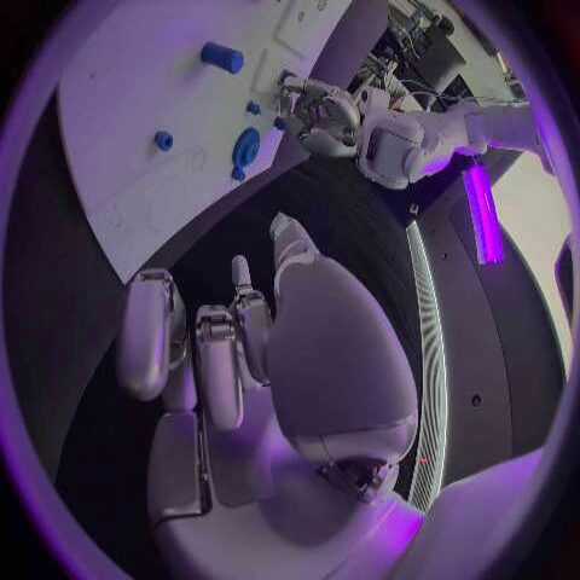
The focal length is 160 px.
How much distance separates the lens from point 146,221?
14.7 cm

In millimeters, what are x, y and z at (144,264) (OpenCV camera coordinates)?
(-205, -30, 186)

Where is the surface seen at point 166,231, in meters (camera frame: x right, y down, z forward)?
(-0.171, -0.067, 0.193)

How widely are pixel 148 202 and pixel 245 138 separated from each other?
0.539 feet

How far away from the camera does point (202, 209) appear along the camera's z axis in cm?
25.0

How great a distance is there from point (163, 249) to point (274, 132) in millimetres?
292

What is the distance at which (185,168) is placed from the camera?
158mm

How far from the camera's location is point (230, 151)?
0.217 m

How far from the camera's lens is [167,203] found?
6.49 inches

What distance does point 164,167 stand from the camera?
0.421ft

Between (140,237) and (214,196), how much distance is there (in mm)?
146

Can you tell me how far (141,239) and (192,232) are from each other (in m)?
0.134

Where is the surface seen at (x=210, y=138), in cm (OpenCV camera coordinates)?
(-9.5, -15.5, 16.3)

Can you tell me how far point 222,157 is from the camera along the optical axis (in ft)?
0.694

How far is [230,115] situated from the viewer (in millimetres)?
162

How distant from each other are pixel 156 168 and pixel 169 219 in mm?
77

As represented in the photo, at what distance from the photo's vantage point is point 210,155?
0.185 m
